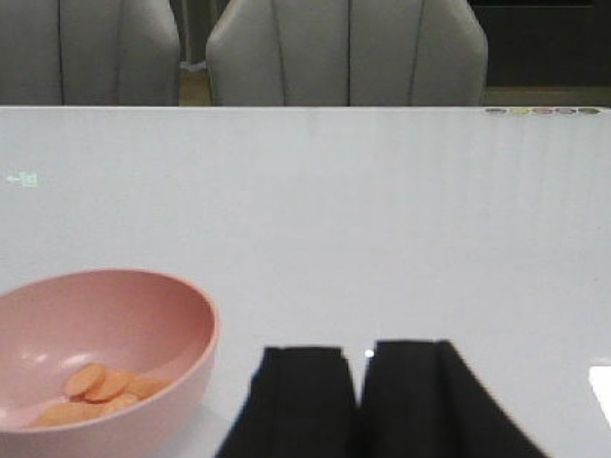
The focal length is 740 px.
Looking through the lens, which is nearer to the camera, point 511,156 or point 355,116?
point 511,156

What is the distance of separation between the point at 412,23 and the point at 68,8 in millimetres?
619

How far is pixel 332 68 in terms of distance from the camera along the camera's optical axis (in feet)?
4.272

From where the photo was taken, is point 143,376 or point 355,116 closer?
point 143,376

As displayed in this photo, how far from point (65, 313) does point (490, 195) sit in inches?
15.52

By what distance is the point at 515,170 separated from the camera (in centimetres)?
71.9

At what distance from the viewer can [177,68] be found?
4.145ft

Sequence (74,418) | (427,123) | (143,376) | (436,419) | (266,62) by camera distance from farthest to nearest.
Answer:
(266,62), (427,123), (143,376), (74,418), (436,419)

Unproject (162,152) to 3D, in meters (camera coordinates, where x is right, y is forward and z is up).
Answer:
(-0.148, 0.775, 0.080)

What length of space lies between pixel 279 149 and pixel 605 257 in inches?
14.04

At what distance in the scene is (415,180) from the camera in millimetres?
695

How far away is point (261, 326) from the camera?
478mm

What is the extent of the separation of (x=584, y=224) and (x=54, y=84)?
1070 mm

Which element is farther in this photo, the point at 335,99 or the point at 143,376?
the point at 335,99

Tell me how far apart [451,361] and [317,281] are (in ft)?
1.399

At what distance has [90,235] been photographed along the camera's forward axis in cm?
60.3

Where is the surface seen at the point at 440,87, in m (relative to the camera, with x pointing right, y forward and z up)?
(0.226, 1.220, 0.236)

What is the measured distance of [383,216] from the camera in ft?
2.046

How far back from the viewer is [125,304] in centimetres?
42.5

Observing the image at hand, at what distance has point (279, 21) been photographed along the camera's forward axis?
126.9cm

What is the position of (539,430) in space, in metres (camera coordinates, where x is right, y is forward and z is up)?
(0.123, 0.388, -0.105)

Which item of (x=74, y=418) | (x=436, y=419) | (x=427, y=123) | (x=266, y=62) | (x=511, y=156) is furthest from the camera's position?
(x=266, y=62)

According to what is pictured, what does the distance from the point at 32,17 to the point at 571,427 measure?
1239 millimetres
